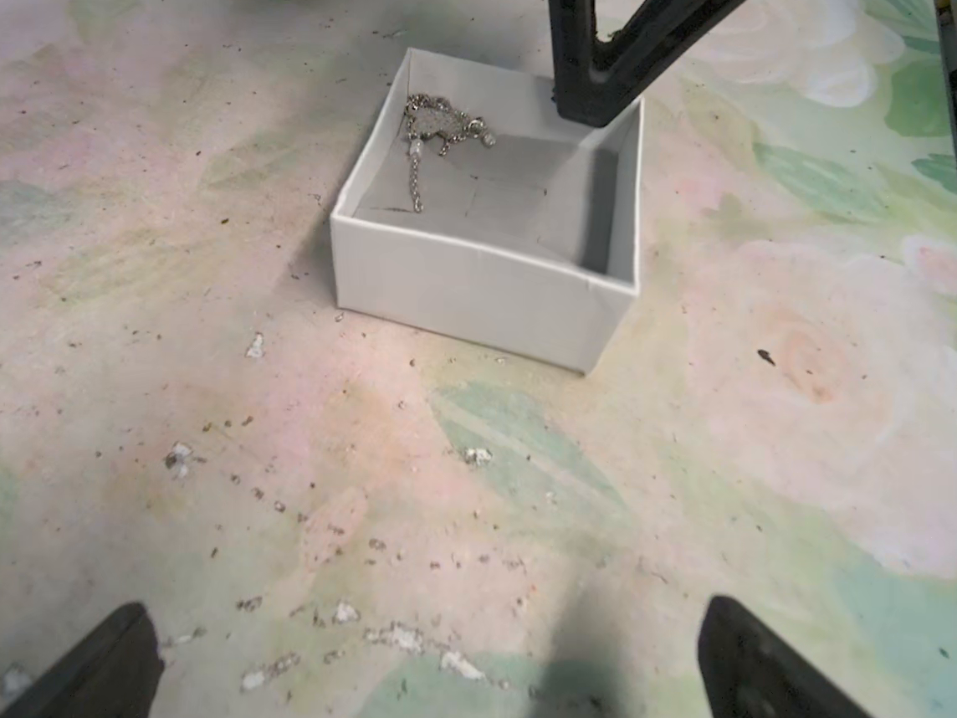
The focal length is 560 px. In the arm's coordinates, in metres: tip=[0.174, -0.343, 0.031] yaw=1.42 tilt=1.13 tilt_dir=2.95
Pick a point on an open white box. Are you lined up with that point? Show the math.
Open white box: at (473, 279)
Where the gripper would land if it went straight down: (417, 628)
Offset right in the picture: about 0.010 m
Offset up in the picture: about 0.064 m
Picture right, in the arm's axes = (cos(yaw), sin(yaw)) = (cos(1.42), sin(1.42)) = (0.150, 0.989)
Picture up, in the arm's axes = (-sin(yaw), cos(yaw)) = (-0.989, 0.150)
Move = offset right * picture right + offset up * picture up = 0.010 * (0.150, 0.989) + 0.064 * (-0.989, 0.150) = (-0.062, 0.019) m
Goal = tip + move = (0.174, -0.343) + (-0.062, 0.019) = (0.112, -0.324) m
Length of the move = sqrt((-0.062)^2 + 0.019^2) = 0.065 m
Lined up (within 0.02 m)? 0.065 >= 0.02, so no
